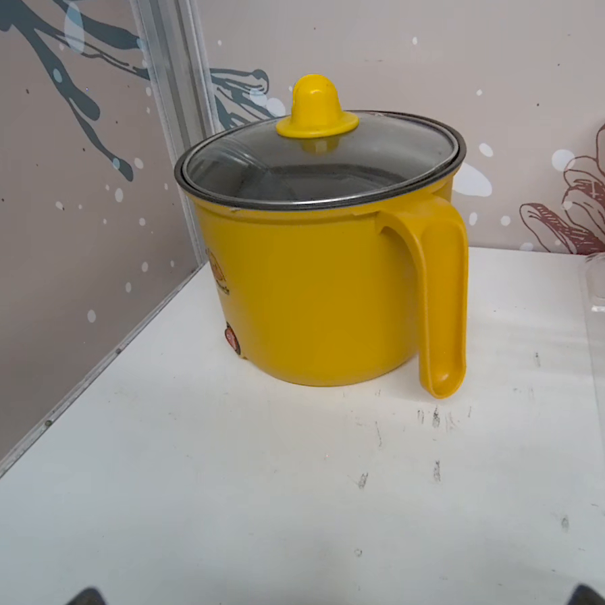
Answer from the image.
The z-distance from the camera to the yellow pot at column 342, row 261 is 229 millimetres.
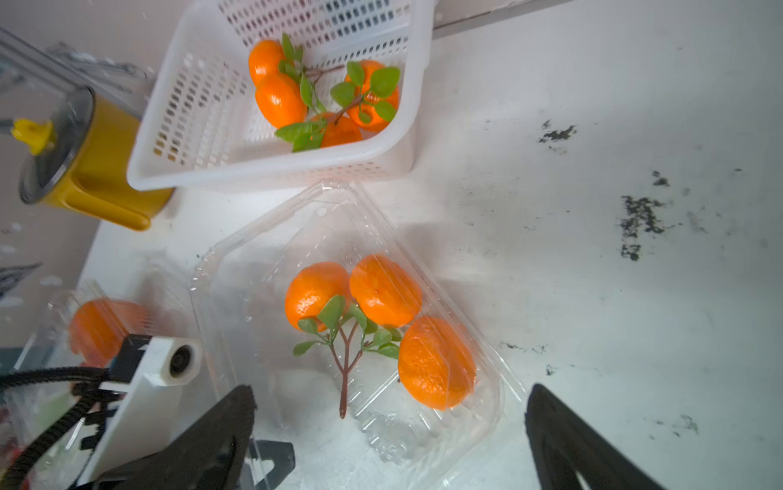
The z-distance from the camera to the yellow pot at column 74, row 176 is 347 millimetres.
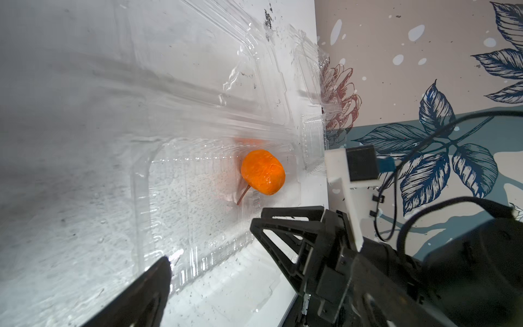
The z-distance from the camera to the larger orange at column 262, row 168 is 220 millimetres.
